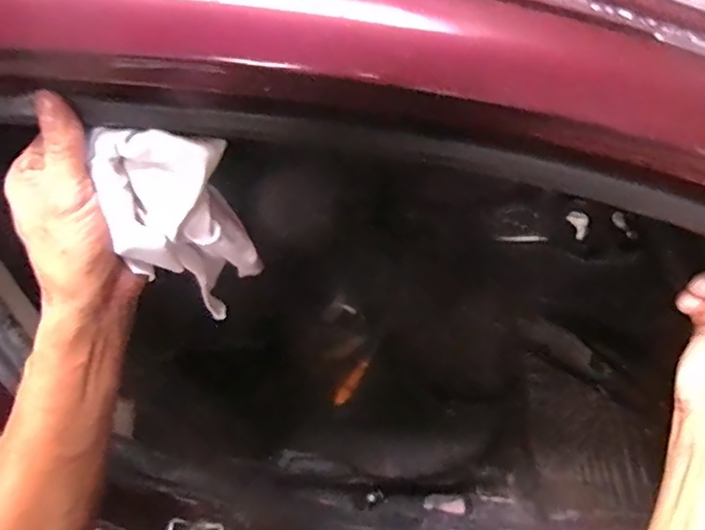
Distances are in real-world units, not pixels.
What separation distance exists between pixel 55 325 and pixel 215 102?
17.0 centimetres

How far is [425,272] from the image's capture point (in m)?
1.148

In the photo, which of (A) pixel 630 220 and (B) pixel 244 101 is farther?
(A) pixel 630 220

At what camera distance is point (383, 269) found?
1.147 meters

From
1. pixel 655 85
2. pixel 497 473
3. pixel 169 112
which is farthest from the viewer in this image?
pixel 497 473

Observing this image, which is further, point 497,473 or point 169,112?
point 497,473

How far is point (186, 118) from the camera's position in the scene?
0.309 metres

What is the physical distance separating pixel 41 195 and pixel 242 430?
2.772ft

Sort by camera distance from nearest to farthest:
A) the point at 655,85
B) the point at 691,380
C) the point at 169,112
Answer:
1. the point at 655,85
2. the point at 169,112
3. the point at 691,380

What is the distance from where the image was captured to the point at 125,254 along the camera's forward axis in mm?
338

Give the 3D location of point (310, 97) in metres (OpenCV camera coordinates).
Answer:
(-0.023, -0.091, 0.284)

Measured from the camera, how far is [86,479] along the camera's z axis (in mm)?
386

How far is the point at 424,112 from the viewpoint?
0.941 feet

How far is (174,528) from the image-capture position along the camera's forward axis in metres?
0.770

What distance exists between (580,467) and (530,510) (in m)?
0.208

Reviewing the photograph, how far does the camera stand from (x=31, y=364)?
1.141ft

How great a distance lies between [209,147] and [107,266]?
97 mm

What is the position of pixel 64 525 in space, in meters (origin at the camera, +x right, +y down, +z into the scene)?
(-0.203, 0.183, 0.380)

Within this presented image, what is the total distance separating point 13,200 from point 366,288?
2.791ft

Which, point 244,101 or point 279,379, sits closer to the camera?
point 244,101

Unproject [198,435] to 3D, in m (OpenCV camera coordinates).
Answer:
(-0.302, 0.335, 1.050)

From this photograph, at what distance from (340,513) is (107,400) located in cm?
76.9

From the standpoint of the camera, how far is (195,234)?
342 mm
